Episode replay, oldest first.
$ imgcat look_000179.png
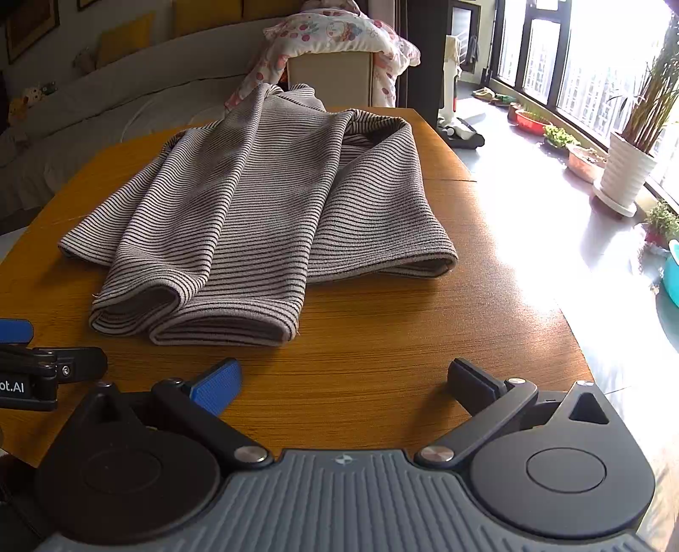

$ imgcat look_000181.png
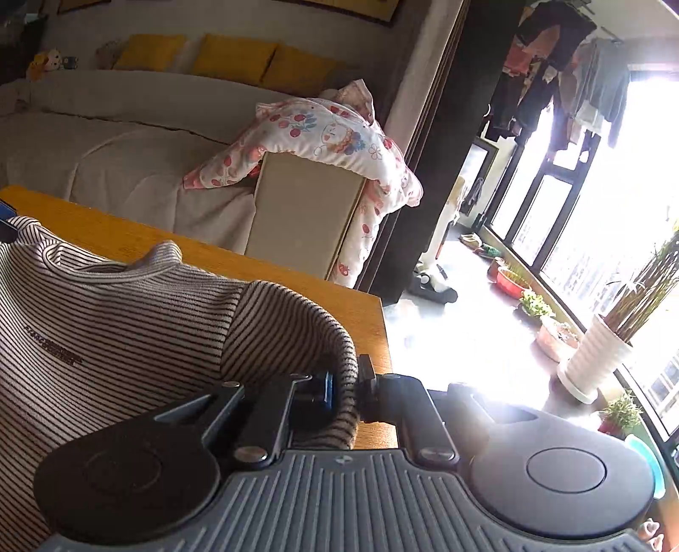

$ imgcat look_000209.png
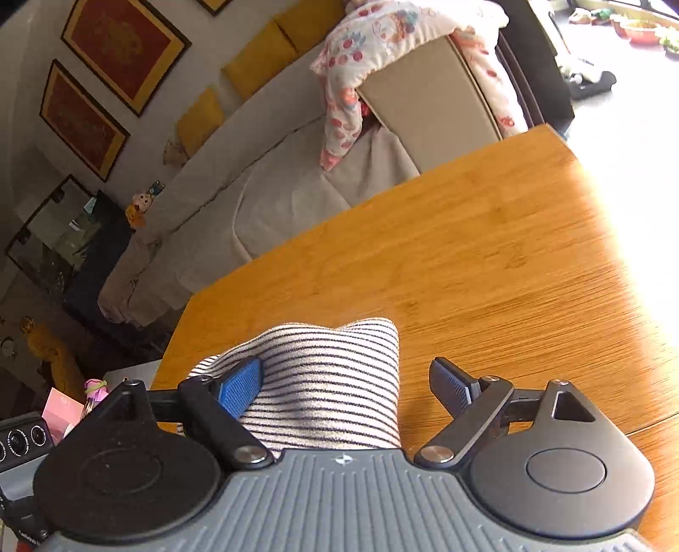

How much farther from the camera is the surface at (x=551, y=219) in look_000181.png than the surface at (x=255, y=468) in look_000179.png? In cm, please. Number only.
238.0
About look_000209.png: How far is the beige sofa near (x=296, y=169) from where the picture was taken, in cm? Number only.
89.9
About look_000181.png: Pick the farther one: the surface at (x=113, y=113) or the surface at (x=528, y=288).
surface at (x=528, y=288)
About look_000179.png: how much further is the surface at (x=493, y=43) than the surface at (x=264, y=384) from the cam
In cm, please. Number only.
248.1
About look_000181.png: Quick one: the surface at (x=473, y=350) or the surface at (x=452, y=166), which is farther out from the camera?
surface at (x=473, y=350)
